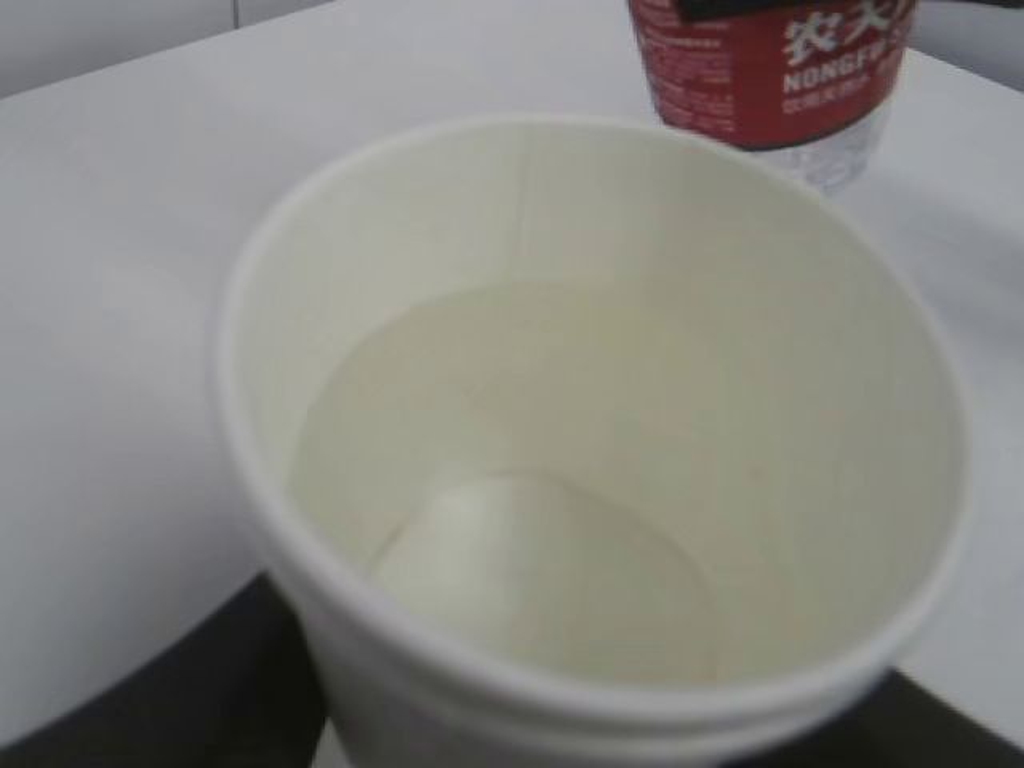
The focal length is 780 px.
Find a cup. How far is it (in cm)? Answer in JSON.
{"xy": [802, 487], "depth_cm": 10.0}
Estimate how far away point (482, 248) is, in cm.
11.2
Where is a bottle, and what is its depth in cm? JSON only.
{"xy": [788, 84], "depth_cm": 17.6}
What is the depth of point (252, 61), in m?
0.391
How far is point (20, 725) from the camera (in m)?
0.161
